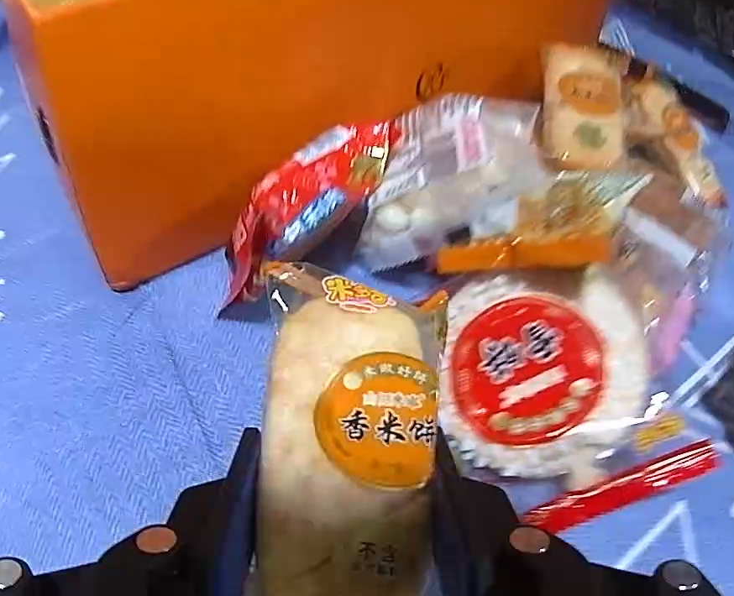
[request] So how far away from us is pixel (264, 134) in this picture? Use mm.
[reply] Looks like 185 millimeters.
[request] So how far away from us is pixel (212, 101) in this picture? Use mm.
[reply] Looks like 160 millimeters.
[request] So how far away from us is pixel (697, 554) in this picture? Use mm.
[reply] Looks like 138 millimeters.
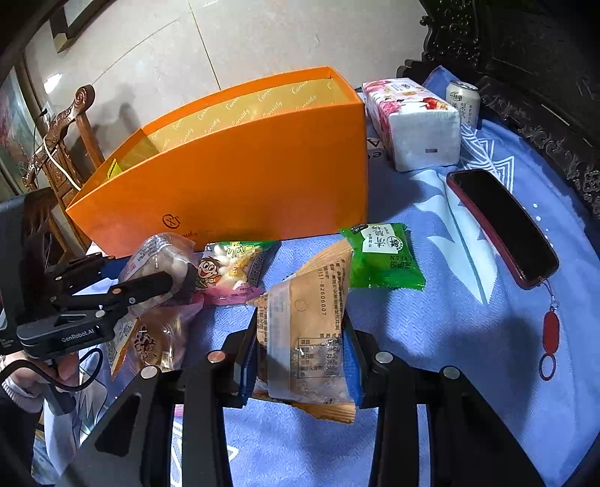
[request] So how far away from us is pixel (311, 232) in this picture? Use mm.
[reply] Looks like 202 millimeters.
[request] So how far away from us is pixel (209, 185) in this picture? Use mm.
[reply] Looks like 158 millimeters.
[request] So how far away from us is pixel (446, 157) in this picture? Use mm.
[reply] Looks like 218 millimeters.
